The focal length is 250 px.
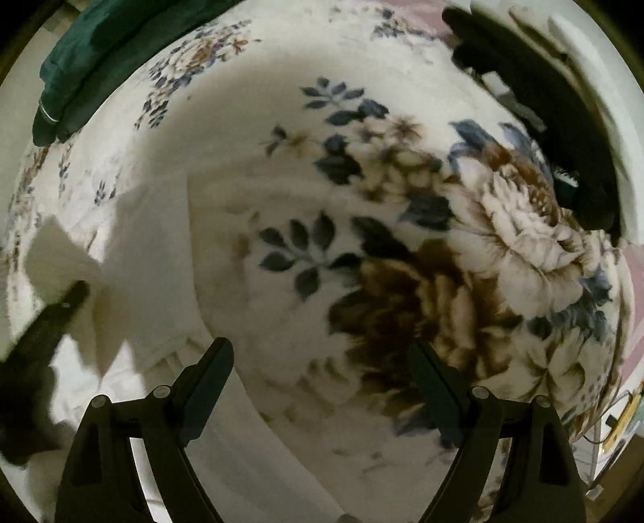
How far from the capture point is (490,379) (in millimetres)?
176

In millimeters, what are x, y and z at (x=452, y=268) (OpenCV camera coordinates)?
(116, -4, 196)

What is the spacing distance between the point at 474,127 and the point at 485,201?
9.6cm

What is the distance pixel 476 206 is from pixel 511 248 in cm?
5.5

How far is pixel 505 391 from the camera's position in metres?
0.170

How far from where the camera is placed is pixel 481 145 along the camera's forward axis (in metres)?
0.201

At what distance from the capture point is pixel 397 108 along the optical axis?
0.216m

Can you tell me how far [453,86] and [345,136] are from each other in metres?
0.174

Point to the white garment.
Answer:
[141, 250]

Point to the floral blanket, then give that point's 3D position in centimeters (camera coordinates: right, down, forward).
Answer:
[443,241], at (10.9, -2.9, 19.9)

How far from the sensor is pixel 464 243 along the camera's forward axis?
0.197 meters

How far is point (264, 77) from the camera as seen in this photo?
9.64 inches

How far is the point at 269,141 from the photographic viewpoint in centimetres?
23.0

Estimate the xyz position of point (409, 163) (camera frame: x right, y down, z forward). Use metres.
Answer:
(0.085, -0.107, 0.210)

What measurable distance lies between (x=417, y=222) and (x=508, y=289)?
4.43 inches

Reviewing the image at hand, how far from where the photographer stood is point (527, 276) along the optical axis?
0.184 meters
